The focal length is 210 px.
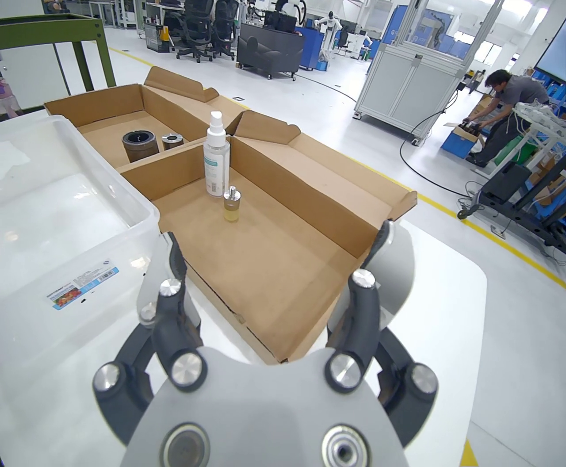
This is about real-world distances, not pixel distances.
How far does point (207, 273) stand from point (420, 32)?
344.0cm

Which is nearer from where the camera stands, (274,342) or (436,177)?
(274,342)

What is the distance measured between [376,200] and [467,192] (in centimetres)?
215.4

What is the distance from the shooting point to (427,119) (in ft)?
7.163

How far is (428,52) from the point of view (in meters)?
2.083

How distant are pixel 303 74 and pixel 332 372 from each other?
207.23 inches

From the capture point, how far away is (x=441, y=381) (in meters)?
0.241

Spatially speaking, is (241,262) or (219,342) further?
(241,262)

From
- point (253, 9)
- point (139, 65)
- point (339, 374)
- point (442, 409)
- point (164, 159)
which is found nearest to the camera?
point (339, 374)

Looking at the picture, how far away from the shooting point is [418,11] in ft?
6.805

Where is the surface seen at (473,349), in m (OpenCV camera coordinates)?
(0.282, 0.180, 0.275)

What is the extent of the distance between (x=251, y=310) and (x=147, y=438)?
9.01 inches

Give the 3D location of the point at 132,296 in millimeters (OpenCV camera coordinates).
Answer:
(-177, 90, 255)

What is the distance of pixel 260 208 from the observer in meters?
0.389

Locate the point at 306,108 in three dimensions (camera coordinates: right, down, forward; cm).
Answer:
(38.6, -151.2, 271.7)

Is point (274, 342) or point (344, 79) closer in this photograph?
point (274, 342)

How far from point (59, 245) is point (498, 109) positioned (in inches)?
178.52

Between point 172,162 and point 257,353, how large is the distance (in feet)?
1.022

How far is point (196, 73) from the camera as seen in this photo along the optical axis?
292.9 centimetres

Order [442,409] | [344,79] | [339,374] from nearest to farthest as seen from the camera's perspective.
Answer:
1. [339,374]
2. [442,409]
3. [344,79]

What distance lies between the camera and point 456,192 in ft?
6.028

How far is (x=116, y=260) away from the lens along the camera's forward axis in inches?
8.23

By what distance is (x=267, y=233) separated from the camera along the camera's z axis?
1.157 ft
